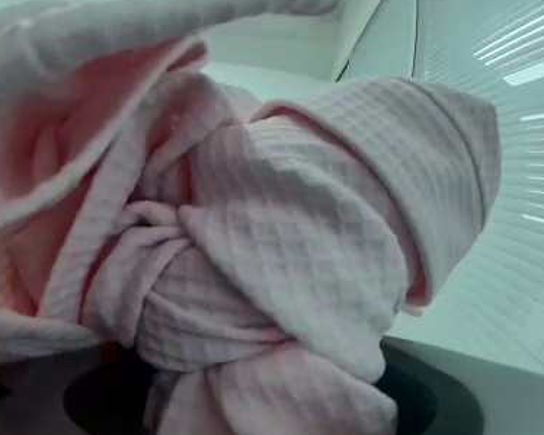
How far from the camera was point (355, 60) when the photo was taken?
143.7 cm

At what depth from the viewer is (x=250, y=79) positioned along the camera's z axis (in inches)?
98.80

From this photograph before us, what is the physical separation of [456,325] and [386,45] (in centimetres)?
123.2

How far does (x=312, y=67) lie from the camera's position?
8.076 feet

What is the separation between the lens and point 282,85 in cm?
251.3

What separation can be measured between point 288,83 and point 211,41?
1205mm

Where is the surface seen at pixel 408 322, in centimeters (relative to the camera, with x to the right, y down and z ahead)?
(34.8, 26.4, 48.0)

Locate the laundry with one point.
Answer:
(262, 272)

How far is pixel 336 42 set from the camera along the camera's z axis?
237.8cm

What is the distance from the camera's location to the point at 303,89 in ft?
8.248

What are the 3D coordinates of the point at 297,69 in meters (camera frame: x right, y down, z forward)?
(0.328, -1.861, 2.472)

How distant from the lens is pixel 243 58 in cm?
246.3

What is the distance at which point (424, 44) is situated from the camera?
1.859ft
